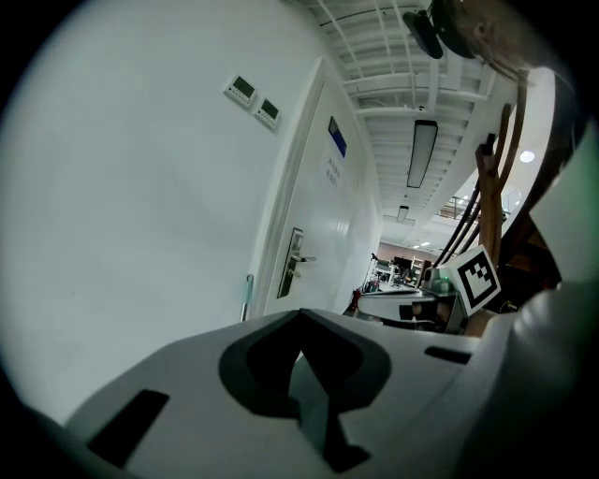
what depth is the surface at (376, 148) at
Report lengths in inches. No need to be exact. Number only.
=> 25
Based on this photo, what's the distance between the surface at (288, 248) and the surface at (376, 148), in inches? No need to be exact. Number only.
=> 29
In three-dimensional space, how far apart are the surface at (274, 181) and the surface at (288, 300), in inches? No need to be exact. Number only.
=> 12
